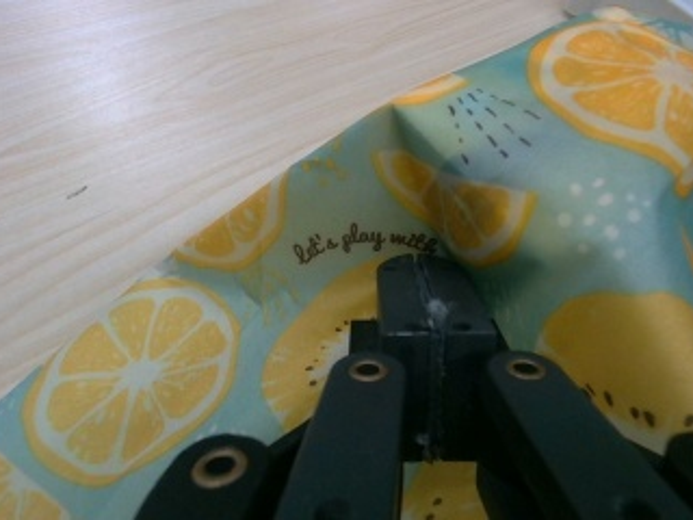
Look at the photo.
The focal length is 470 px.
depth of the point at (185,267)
about 0.171 m

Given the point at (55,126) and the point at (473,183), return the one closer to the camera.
the point at (473,183)

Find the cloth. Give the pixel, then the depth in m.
(616,217), 0.078 m

